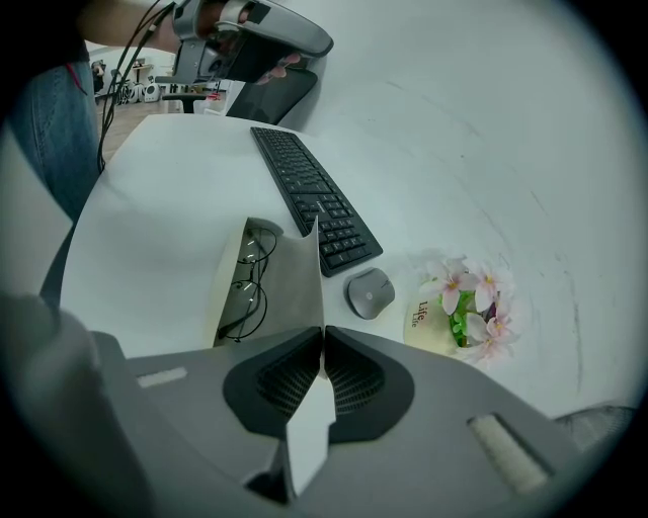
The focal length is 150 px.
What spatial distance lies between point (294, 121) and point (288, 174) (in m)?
0.685

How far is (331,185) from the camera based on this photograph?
0.304m

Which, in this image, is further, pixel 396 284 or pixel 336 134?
pixel 336 134

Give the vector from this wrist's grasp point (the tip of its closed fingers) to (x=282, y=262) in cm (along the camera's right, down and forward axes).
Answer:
(-4.1, -4.5, 6.6)

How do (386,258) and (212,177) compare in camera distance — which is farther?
(386,258)

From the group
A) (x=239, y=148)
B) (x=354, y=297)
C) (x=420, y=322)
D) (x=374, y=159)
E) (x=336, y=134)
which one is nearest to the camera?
(x=354, y=297)

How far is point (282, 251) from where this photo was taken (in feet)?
0.592

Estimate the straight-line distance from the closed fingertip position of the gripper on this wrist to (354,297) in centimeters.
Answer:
9.1

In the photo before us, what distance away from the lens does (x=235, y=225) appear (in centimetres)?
17.6

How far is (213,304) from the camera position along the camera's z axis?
12.0 cm

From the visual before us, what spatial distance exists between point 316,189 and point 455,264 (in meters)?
0.249

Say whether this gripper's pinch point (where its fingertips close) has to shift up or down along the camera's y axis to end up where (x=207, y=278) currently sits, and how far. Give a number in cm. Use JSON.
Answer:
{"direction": "up", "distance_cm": 3.0}

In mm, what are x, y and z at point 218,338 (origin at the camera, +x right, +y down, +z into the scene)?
(-92, 72, 107)

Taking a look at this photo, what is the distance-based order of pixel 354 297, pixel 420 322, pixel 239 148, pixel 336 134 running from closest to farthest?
pixel 354 297 → pixel 420 322 → pixel 239 148 → pixel 336 134

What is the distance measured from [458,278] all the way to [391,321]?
123 mm

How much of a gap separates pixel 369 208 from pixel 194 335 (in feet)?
1.339

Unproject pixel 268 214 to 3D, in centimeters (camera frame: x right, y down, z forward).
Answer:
(-8.1, -5.9, 21.2)

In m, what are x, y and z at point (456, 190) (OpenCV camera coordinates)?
(0.283, -0.139, 0.253)

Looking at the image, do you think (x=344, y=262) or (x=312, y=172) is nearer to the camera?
(x=344, y=262)

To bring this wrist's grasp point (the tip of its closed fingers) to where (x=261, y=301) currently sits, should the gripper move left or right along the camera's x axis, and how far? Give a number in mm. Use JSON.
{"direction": "left", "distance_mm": 55}

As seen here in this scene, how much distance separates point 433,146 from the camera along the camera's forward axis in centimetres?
26.2

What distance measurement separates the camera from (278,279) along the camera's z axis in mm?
160

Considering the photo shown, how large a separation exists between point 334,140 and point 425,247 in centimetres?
47.7

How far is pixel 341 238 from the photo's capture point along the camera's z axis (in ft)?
0.775

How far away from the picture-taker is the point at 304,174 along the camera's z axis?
11.09 inches

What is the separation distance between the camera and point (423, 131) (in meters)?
0.267

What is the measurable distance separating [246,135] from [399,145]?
0.394m
